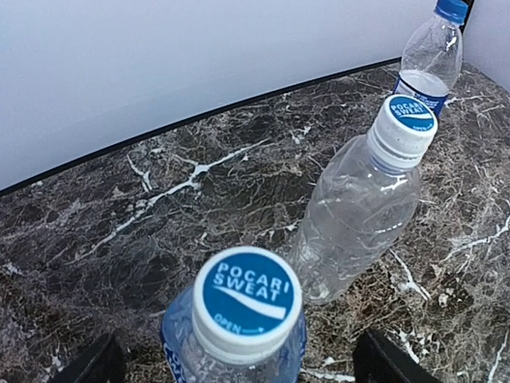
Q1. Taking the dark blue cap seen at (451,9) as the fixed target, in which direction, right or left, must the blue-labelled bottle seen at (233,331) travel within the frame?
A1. right

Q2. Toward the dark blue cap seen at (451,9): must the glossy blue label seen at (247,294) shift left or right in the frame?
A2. right

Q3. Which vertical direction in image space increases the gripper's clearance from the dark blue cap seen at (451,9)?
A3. down

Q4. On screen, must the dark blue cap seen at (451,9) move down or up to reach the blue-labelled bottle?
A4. down

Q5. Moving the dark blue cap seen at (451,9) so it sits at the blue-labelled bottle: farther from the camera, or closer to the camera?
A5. closer

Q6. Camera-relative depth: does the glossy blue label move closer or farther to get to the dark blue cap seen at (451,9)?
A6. farther

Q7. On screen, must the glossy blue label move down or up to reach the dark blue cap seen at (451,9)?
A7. up

